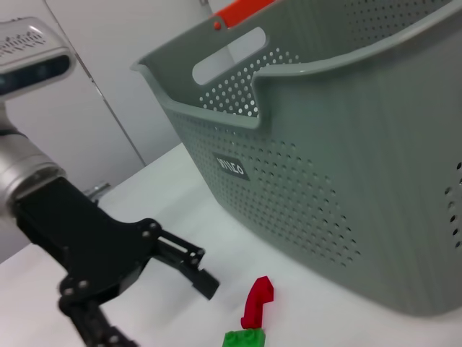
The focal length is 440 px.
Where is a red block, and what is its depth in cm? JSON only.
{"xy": [262, 292], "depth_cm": 37.1}
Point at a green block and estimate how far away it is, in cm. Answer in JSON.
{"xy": [257, 334], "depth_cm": 34.1}
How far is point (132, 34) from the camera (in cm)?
77.9
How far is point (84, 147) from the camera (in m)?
0.80
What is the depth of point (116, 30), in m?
0.77
